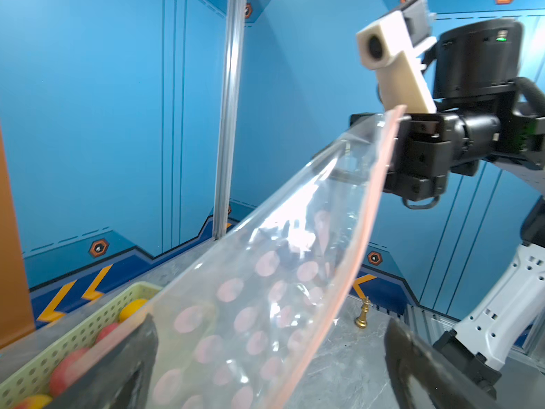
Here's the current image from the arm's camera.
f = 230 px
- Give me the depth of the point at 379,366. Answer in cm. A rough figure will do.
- around 52 centimetres
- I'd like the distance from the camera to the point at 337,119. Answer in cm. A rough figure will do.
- around 72 centimetres
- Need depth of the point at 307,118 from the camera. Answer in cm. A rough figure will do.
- around 76 centimetres
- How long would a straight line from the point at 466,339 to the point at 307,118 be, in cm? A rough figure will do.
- around 64 centimetres
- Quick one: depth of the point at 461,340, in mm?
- around 409 millimetres
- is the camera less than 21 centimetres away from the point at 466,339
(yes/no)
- no
